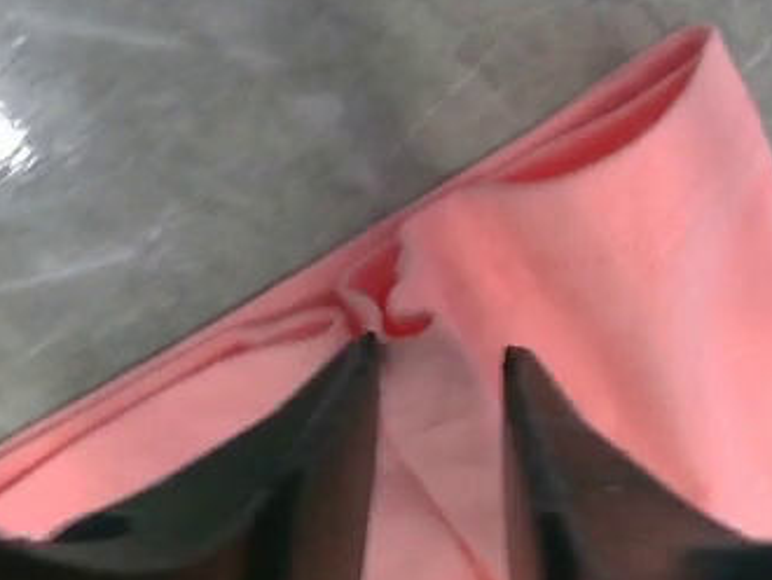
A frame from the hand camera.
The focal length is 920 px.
What is the projected distance from the fingertips to the pink cloth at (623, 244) along the approach direction?
3.8 centimeters
How far left or right should I steer the arm to line up with the pink cloth?
3.5 centimeters to the right
